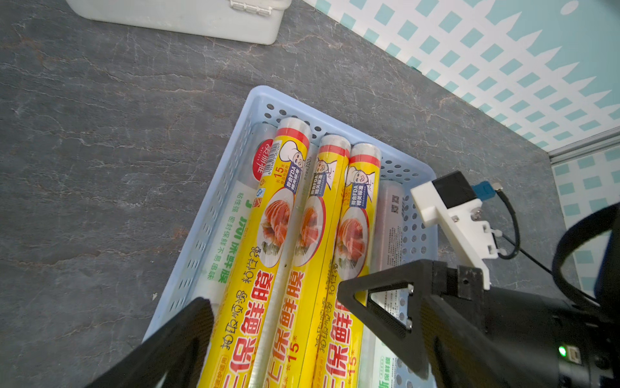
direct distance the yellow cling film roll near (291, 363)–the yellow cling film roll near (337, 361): 1.5 inches.
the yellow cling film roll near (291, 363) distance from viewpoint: 6.8 inches.
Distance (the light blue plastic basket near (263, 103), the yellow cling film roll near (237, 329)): 8.0 inches.
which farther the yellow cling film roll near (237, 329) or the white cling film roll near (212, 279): The white cling film roll.
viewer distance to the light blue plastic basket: 9.5 inches.
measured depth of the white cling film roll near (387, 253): 10.6 inches.
